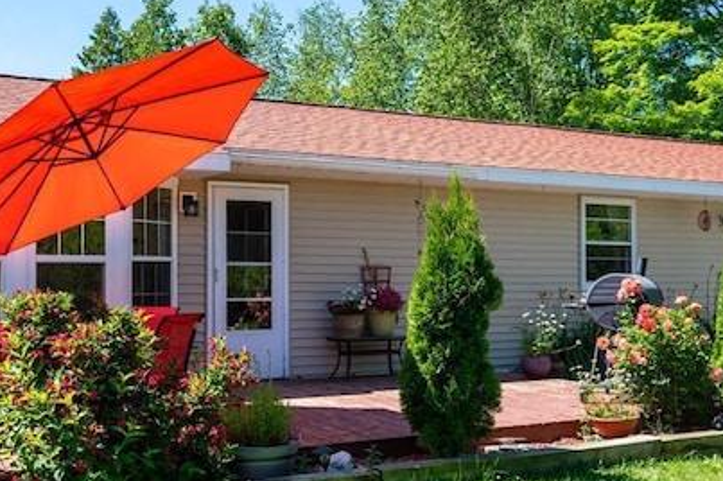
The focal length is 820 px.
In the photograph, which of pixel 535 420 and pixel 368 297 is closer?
pixel 535 420

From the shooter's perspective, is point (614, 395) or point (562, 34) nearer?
point (614, 395)

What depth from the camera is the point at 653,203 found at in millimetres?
11067

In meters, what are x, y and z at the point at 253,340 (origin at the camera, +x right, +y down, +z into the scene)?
(-1.10, 1.02, 8.34)

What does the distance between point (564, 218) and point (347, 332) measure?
343 centimetres

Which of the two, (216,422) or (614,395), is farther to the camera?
(614,395)

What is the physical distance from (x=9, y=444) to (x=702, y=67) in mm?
22180

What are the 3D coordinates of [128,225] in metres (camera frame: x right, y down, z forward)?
(-2.17, -0.14, 7.56)

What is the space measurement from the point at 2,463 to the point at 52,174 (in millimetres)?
1816

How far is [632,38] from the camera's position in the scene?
22.7 meters

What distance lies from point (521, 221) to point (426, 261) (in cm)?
518

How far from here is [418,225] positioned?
30.9 feet

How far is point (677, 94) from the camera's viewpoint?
2262 centimetres

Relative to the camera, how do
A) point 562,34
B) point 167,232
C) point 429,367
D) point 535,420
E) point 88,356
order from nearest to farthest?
1. point 88,356
2. point 429,367
3. point 535,420
4. point 167,232
5. point 562,34

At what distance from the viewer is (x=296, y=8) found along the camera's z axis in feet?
120

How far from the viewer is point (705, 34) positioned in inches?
890

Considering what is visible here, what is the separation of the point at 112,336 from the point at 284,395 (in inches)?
137

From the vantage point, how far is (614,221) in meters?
10.8

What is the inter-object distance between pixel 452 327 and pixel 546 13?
20.3 meters

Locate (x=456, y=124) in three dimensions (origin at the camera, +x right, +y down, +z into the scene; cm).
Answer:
(143, -175, 1258)

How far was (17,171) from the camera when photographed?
16.0 feet

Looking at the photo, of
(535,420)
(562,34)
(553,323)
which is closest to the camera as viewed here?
(535,420)

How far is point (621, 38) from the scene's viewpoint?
76.1 ft
